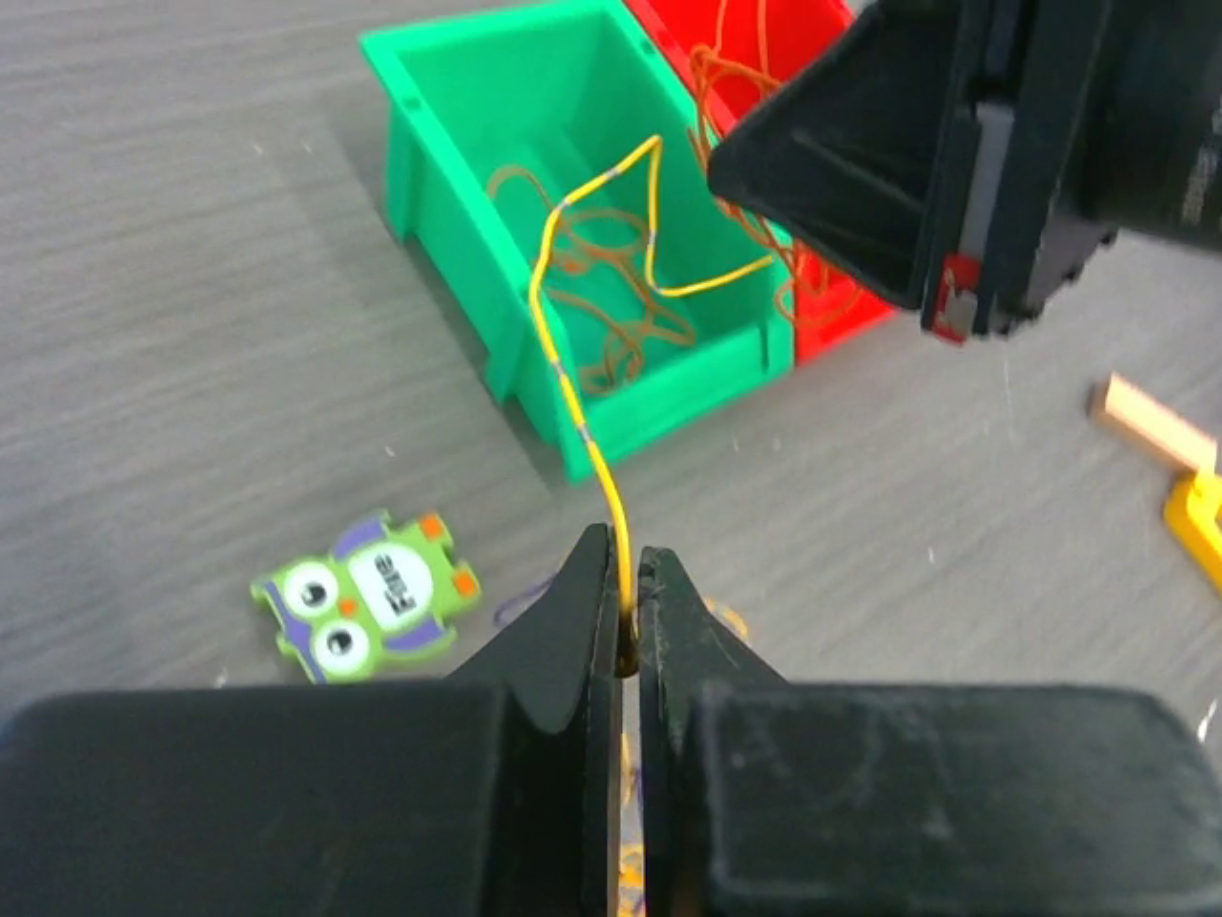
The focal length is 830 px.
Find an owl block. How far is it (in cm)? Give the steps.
Position in the image: (365, 602)
Edges: (284, 653), (453, 556)
Span in the image = √((453 - 284)² + (653 - 556)²) = 195 px
Physical span ≈ 6.5 cm
Distance from the camera = focal length × physical span / span in the image = 830 × 6.5 / 195 = 27.7 cm
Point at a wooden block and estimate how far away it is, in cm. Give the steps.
Position in the image: (1129, 411)
Edges: (1096, 390), (1212, 468)
Span in the image = √((1212 - 1096)² + (468 - 390)²) = 140 px
Physical span ≈ 7.9 cm
Distance from the camera = focal length × physical span / span in the image = 830 × 7.9 / 140 = 46.8 cm
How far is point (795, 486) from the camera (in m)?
0.385
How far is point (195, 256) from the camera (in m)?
0.339
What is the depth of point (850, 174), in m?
0.193
